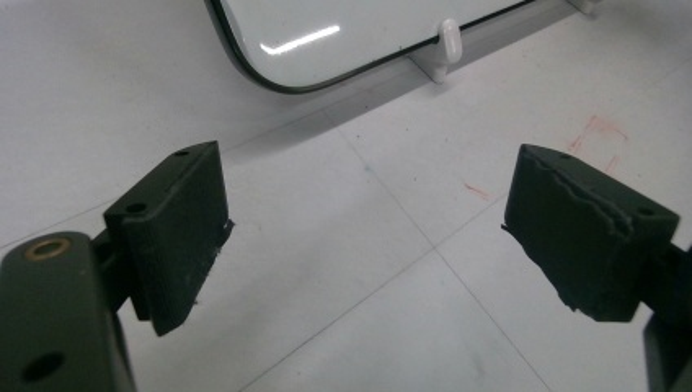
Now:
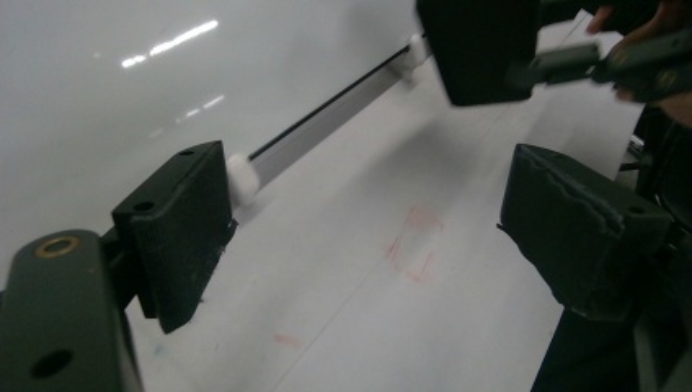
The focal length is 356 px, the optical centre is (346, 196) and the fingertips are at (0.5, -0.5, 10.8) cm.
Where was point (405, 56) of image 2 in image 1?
out of view
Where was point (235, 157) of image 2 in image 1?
[449, 21]
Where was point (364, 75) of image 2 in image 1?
out of view
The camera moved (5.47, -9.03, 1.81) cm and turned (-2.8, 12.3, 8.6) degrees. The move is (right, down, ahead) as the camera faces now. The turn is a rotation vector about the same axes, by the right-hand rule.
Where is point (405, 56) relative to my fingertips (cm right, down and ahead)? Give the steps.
Match in image 1: out of view, so can't triangulate
Depth ≈ 27.2 cm
Right of the camera = (x - centre x) × depth / focal length = (405 - 346) × 27.2 / 356 = 4.5 cm
Down from the camera = (y - centre y) × depth / focal length = (56 - 196) × 27.2 / 356 = -10.7 cm
Offset = (right, down, depth) - fingertips = (4.5, -10.7, 27.2) - (0.5, -0.5, 10.8) = (4.0, -10.2, 16.4) cm
Between the fingers? no
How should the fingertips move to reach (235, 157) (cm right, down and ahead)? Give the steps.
Match in image 1: (449, 21)
Lens distortion: small
Without the rotation = (449, 21) rotated by (2.8, -12.3, -8.6) degrees = (344, -3)
Shift in y = -3 - 157 = -160 px
Pixels from centre = -3 - 196 = -199 px
Depth = (focal length × move down - pixels from centre × move ahead) / shift = (356 × (-9.03) - (-199) × 1.81) / (-160) = (-3214.68 - (-360.19)) / (-160) = -2854.49 / (-160) = 17.8 cm
Right of the camera = (x - centre x) × depth / focal length = (235 - 346) × 17.8 / 356 = -5.6 cm
Down from the camera = (y - centre y) × depth / focal length = (157 - 196) × 17.8 / 356 = -2.0 cm
Offset = (right, down, depth) - fingertips = (-5.6, -2.0, 17.8) - (0.5, -0.5, 10.8) = (-6.1, -1.5, 7.0) cm
Between the fingers? no
